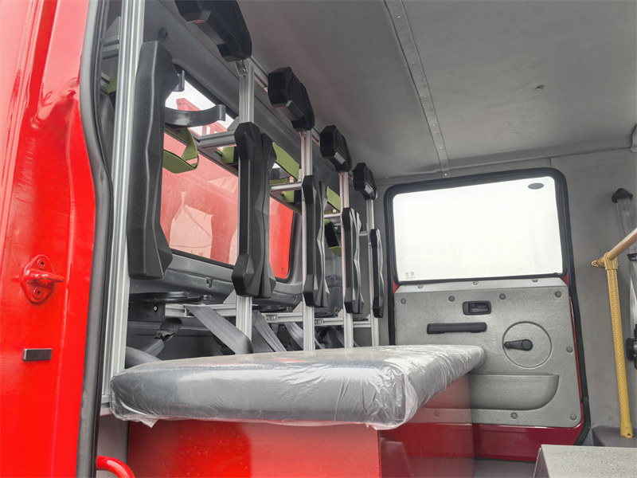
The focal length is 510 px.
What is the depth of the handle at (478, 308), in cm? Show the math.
Edges: (462, 308), (491, 308)
True span: about 14.8 cm
Span in the image = 491 - 462 = 29 px
Distance from the camera = focal length * true span / span in the image = 510 * 14.8 / 29 = 260.3 cm
